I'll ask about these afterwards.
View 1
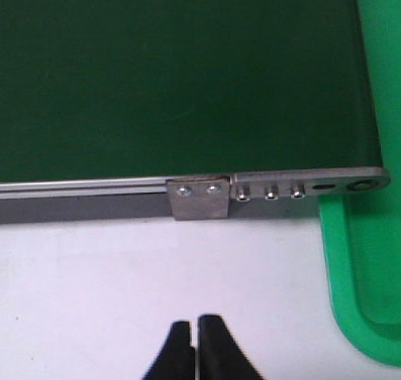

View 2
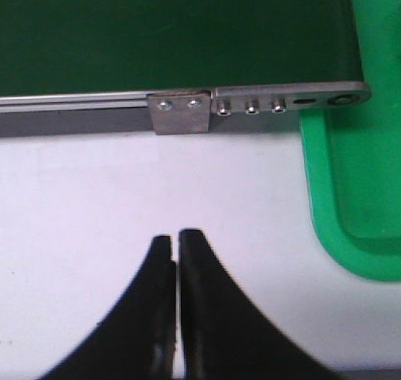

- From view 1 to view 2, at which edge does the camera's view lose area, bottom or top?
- Top.
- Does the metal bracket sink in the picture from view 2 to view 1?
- Yes.
